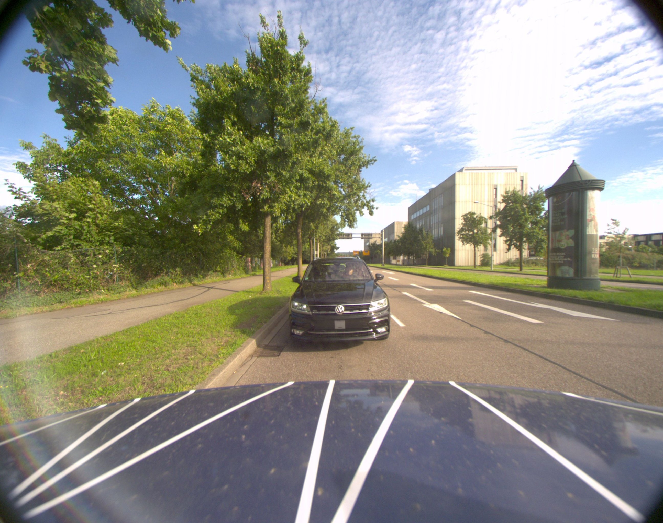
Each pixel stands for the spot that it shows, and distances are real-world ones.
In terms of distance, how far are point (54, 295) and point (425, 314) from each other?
35.3 feet

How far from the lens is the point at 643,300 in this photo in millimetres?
7155

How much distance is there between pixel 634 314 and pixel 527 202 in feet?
93.7

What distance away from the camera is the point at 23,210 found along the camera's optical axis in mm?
7697

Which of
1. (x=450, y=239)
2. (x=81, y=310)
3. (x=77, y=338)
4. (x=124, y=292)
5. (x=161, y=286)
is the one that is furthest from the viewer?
(x=450, y=239)

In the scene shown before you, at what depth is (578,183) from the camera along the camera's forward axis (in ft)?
30.2

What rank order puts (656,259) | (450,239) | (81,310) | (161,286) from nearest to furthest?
(81,310) → (161,286) → (656,259) → (450,239)

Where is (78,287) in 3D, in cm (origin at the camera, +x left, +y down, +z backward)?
(785, 72, -719)

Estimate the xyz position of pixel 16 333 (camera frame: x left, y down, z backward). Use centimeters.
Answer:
(652, 144, -480)

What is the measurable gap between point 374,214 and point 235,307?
1205 cm

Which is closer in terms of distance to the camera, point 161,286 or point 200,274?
point 161,286

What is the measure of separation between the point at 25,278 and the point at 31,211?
3.40 metres

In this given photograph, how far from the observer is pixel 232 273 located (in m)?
18.4

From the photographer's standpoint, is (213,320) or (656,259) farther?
(656,259)

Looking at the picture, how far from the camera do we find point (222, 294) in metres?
10.9

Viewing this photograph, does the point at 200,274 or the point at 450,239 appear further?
the point at 450,239

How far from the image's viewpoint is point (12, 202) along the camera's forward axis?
8.56m

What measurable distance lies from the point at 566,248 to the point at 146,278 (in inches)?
694

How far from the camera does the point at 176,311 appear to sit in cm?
729

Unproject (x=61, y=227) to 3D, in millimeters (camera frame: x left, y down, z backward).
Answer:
(9935, -1349, -8537)

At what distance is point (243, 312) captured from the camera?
283 inches

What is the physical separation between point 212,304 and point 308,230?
16.4 meters

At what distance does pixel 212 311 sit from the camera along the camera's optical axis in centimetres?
725
